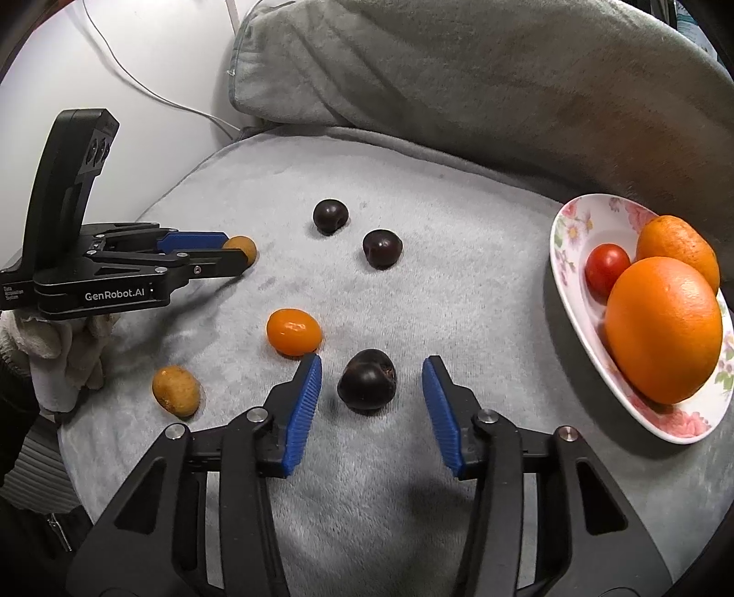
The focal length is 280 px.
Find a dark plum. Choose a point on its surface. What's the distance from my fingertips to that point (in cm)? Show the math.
Where the fingertips would meet: at (371, 367), depth ≈ 12.9 cm
Dark plum: at (367, 386), depth ≈ 10.8 cm
Ahead = object depth - fingertip depth = 10.8 - 12.9 = -2.1 cm
Right of the fingertips ≈ -0.2 cm
Down from the fingertips ≈ 0.2 cm
Total distance = sqrt(ahead^2 + right^2 + down^2) = sqrt((-2.1)^2 + (-0.2)^2 + 0.2^2) = 2.1 cm
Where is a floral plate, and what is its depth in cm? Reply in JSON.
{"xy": [567, 258], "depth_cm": 12.7}
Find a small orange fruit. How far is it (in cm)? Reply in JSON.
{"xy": [292, 332], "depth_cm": 13.1}
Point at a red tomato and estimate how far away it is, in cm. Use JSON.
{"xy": [606, 267], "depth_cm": 11.7}
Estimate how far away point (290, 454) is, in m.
0.066
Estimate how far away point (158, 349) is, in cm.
15.0
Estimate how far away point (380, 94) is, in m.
0.229
